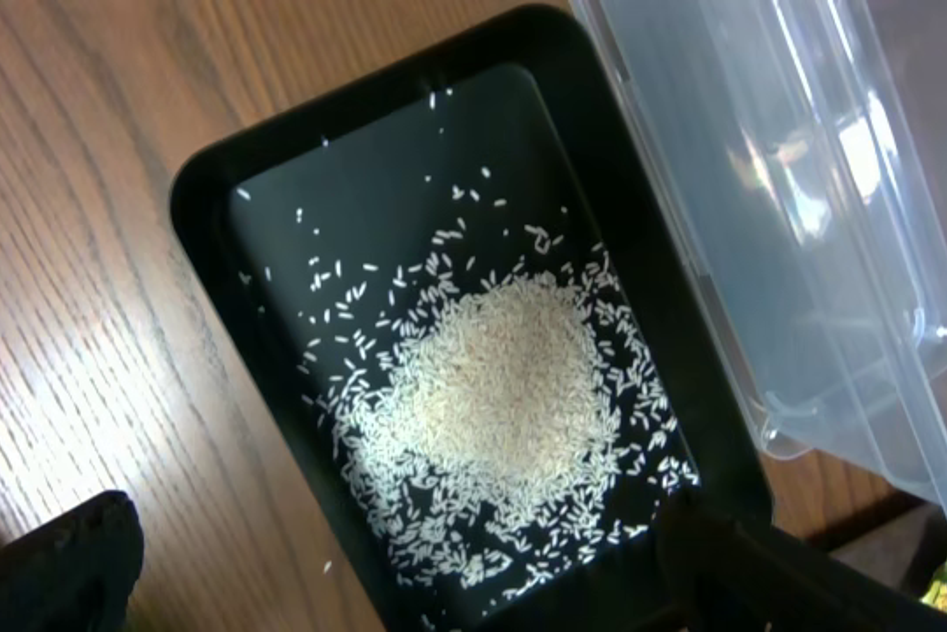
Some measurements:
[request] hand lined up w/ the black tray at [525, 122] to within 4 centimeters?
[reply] no
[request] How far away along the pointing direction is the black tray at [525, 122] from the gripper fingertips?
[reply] 211 millimeters
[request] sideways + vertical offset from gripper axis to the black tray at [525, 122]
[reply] right 61 millimeters; up 37 millimeters
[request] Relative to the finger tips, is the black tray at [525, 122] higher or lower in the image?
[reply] higher
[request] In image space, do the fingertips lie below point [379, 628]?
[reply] no
